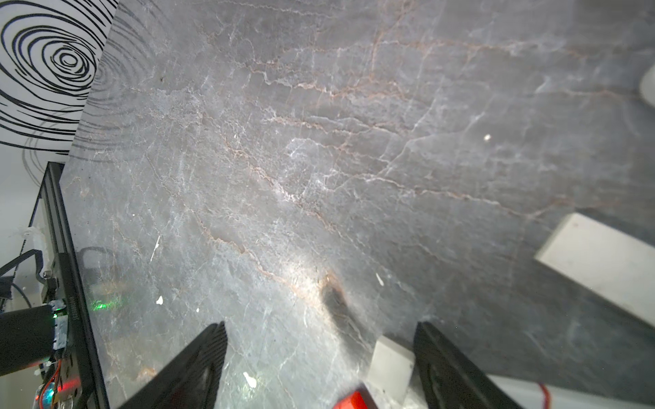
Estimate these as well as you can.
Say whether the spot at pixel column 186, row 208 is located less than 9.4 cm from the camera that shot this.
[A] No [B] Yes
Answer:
[A] No
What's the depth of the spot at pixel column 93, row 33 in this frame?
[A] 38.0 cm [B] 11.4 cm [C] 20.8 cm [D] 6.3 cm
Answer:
[A] 38.0 cm
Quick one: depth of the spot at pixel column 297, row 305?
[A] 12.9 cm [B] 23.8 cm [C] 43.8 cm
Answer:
[A] 12.9 cm
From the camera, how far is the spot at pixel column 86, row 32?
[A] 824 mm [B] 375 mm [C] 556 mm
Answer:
[B] 375 mm
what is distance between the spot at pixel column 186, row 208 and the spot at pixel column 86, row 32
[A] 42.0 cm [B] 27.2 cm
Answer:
[A] 42.0 cm
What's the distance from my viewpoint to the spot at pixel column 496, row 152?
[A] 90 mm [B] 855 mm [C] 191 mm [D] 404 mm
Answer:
[A] 90 mm
